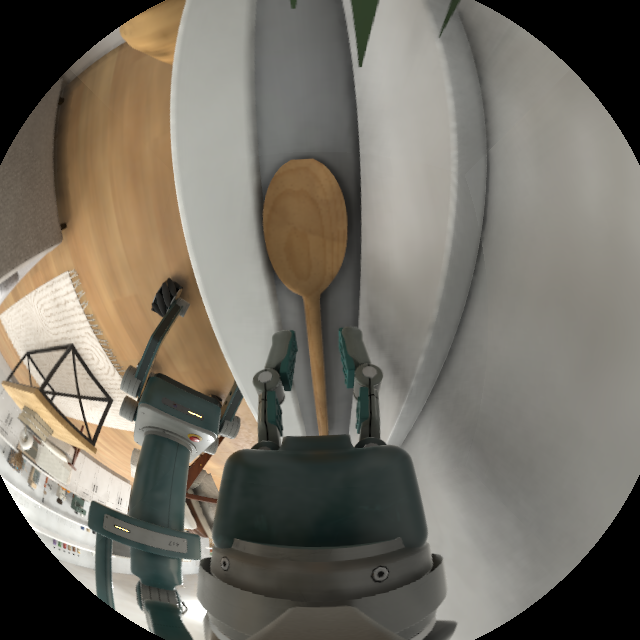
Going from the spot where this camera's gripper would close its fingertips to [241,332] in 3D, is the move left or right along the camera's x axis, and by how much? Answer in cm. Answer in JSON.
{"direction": "left", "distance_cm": 5.6}

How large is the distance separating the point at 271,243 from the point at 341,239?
4.1 cm

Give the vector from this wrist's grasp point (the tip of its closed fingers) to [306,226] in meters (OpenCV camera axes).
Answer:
(-0.006, -0.071, -0.003)

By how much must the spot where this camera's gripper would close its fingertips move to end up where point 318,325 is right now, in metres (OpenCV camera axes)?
(0.000, -0.013, 0.028)

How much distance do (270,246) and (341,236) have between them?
0.042 m

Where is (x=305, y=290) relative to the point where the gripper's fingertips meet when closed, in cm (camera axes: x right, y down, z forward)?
(-0.8, -3.6, 1.5)

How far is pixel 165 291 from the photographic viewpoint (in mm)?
595

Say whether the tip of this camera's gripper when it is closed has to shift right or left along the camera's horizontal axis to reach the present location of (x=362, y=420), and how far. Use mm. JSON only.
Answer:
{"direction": "right", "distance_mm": 18}

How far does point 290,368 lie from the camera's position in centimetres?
10.3

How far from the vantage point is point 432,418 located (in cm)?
9.4

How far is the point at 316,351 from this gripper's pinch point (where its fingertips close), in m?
0.041

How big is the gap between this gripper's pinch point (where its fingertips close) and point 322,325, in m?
0.046

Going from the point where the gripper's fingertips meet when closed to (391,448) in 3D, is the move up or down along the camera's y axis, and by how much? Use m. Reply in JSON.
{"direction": "down", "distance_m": 0.019}

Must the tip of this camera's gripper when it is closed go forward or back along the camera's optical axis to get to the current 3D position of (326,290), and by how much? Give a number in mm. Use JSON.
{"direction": "forward", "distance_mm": 28}

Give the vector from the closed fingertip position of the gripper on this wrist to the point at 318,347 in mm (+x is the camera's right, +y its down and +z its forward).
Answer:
(0, 3, 39)

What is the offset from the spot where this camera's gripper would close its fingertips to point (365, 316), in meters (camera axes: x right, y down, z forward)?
(0.031, -0.020, 0.018)

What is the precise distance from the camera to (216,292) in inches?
5.06

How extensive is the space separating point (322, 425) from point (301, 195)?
0.225 metres

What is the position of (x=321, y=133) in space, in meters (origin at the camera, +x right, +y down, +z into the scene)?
(0.001, -0.107, 0.090)

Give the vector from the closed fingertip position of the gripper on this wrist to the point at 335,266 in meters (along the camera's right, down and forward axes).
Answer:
(0.011, -0.051, 0.012)
